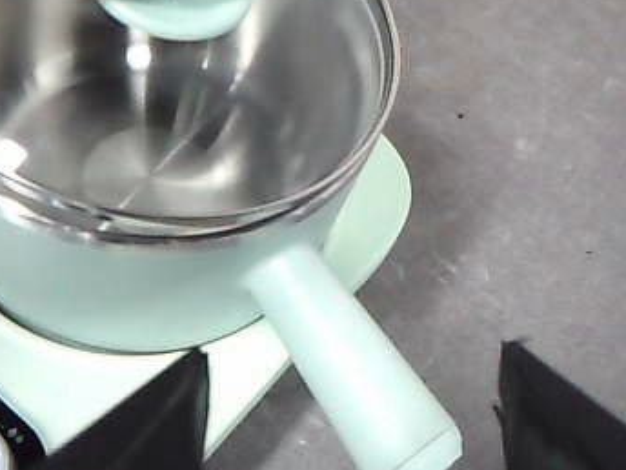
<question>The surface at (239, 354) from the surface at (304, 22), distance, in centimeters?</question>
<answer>Roughly 12.4 cm.</answer>
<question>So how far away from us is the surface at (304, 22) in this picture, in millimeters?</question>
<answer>Roughly 280 mm.</answer>
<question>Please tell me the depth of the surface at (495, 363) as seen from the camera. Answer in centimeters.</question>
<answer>Roughly 39.2 cm.</answer>
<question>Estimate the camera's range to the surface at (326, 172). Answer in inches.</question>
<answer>Roughly 10.1 in.</answer>
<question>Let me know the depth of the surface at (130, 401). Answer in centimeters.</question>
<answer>Roughly 10.5 cm.</answer>
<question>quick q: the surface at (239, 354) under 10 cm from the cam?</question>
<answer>No.</answer>
